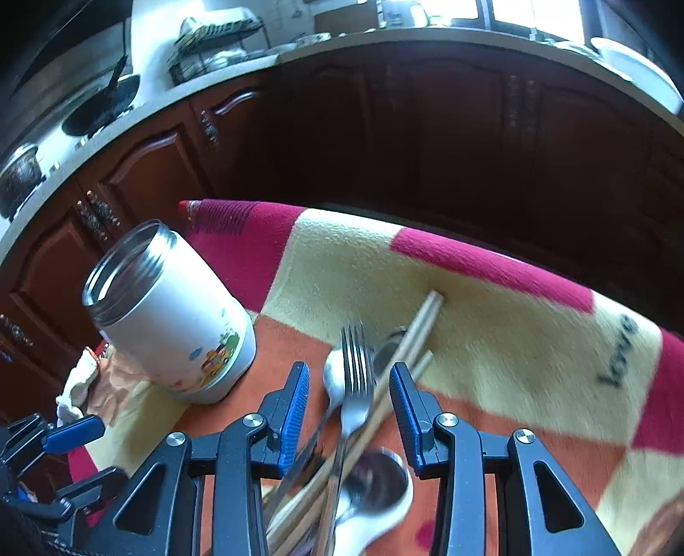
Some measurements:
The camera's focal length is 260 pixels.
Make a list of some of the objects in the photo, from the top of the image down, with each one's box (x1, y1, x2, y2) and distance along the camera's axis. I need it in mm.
white insulated food jar: [82, 220, 256, 404]; 122 mm
wooden chopstick: [267, 290, 443, 556]; 126 mm
metal fork: [312, 323, 374, 556]; 152 mm
metal spoon: [373, 327, 407, 383]; 182 mm
metal spoon: [263, 345, 345, 526]; 171 mm
metal spoon: [290, 448, 413, 556]; 126 mm

